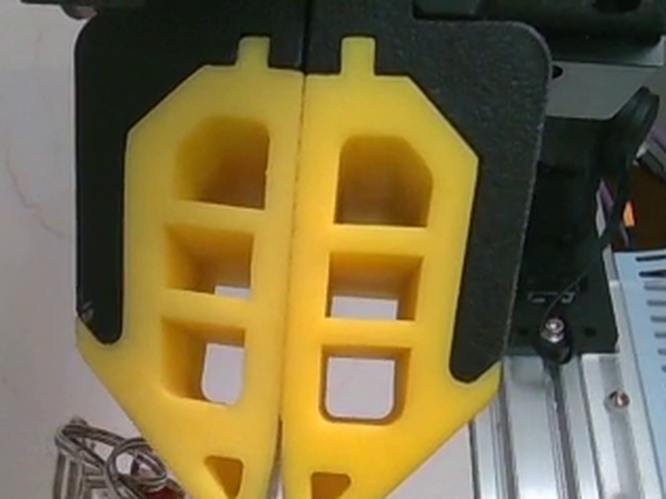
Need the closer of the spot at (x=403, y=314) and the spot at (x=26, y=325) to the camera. the spot at (x=403, y=314)
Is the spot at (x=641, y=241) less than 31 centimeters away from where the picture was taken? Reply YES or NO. NO
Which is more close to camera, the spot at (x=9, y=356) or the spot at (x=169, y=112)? the spot at (x=169, y=112)
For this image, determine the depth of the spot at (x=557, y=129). around 42.3 centimeters
